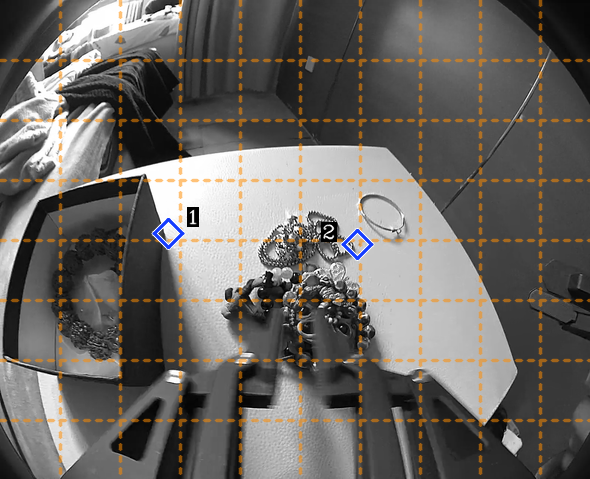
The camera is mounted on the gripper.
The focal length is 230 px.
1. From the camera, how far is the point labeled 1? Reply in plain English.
I'd say 15.4 centimeters.
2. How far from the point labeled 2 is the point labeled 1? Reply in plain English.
roughly 15.4 centimeters
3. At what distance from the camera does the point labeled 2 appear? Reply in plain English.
Estimated at 18.7 centimeters.
